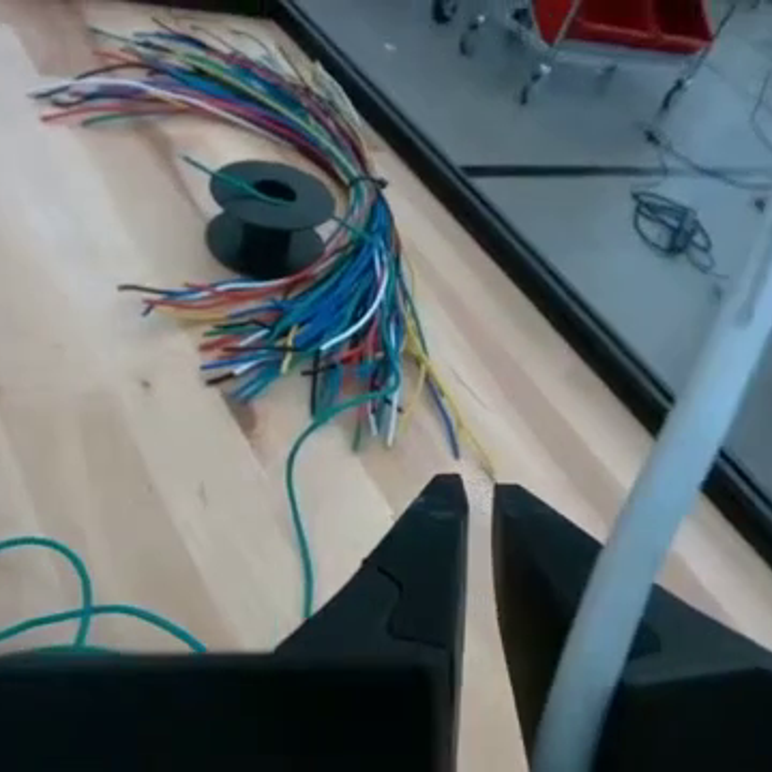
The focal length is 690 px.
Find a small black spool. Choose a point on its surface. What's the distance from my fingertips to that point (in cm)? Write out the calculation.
Where the fingertips would meet: at (483, 507), depth ≈ 10.9 cm
Small black spool: at (266, 245), depth ≈ 37.3 cm
Forward = object depth - fingertip depth = 37.3 - 10.9 = 26.4 cm
Right of the fingertips ≈ -9.1 cm
Down from the fingertips ≈ -9.6 cm
Straight-line distance = √(forward² + right² + down²) = √(26.4² + (-9.1)² + (-9.6)²) = 29.5 cm
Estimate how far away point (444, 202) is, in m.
0.503
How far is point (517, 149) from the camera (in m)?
2.538
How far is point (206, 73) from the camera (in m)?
0.488
